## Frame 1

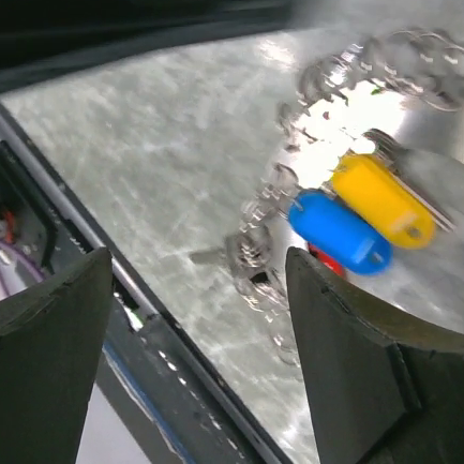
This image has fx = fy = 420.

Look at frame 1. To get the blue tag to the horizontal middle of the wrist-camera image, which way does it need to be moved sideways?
left
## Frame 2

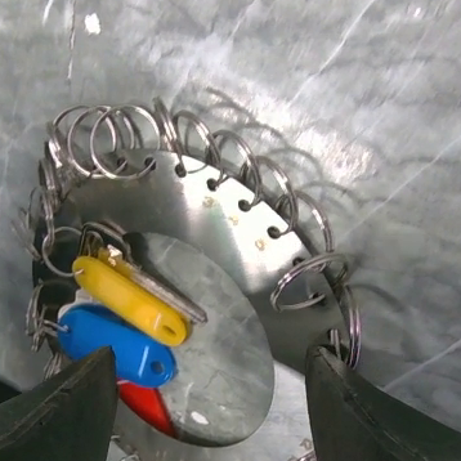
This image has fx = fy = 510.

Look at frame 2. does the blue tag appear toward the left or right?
left
